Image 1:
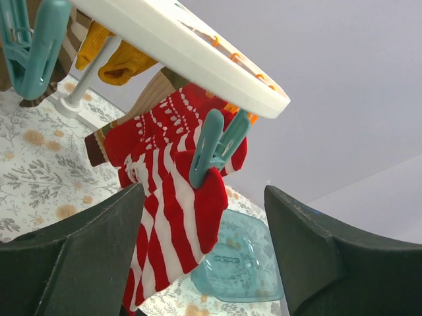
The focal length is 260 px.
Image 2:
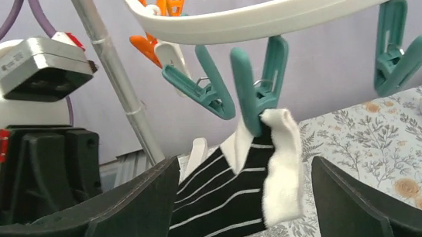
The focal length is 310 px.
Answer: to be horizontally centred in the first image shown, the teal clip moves right.
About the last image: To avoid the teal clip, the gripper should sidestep left.
